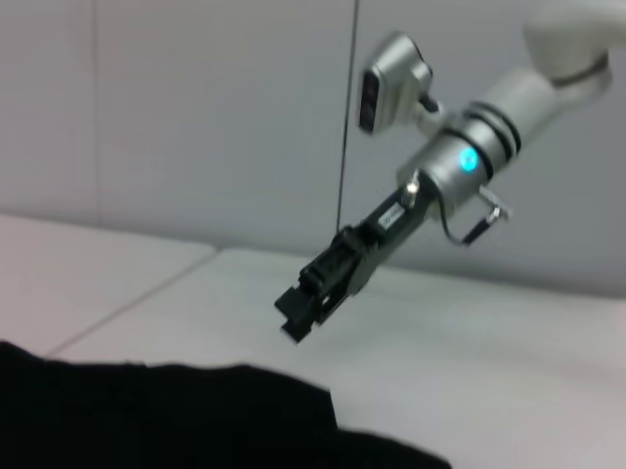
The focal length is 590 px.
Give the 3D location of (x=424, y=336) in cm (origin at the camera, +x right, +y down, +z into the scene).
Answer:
(11.9, 9.9, 59.7)

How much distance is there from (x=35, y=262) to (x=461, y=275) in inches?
21.60

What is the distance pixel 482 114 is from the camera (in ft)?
1.60

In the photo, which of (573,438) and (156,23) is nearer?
(573,438)

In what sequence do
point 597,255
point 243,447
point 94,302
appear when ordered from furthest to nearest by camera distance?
point 597,255, point 94,302, point 243,447

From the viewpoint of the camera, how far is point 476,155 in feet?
1.58

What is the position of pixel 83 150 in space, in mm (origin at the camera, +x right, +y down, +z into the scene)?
(-330, -129, 892)

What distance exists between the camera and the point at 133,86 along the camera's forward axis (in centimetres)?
84.6

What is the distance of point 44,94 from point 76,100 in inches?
2.02

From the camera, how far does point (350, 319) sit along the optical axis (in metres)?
0.63

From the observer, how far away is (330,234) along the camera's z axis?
2.770ft

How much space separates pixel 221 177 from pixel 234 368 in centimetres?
42.8

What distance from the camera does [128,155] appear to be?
879mm

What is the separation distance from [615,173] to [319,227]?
381 mm

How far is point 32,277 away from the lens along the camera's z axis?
0.69 m

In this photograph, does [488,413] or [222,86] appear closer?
[488,413]

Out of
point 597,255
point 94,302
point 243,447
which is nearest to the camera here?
point 243,447

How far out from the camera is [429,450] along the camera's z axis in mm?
414

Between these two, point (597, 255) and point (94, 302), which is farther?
point (597, 255)

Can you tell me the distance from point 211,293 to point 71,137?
38.2cm

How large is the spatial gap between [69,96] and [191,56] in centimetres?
19.8

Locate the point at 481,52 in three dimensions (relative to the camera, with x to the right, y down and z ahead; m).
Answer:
(0.214, -0.227, 0.734)

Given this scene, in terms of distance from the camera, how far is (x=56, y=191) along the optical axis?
92.1cm
